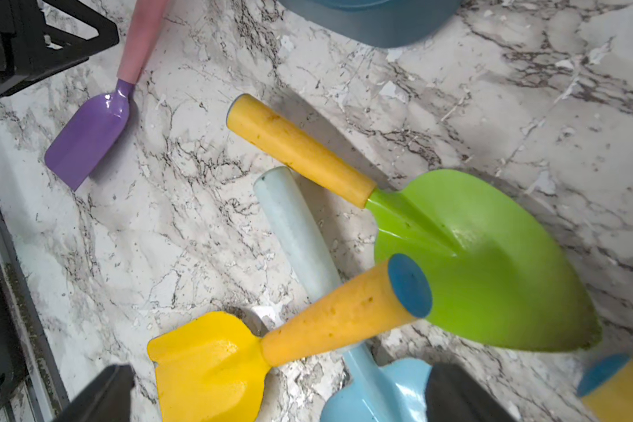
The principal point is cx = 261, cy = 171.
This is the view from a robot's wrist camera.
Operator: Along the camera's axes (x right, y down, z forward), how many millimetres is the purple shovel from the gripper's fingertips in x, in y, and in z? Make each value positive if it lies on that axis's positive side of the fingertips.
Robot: (-157, -86, 255)
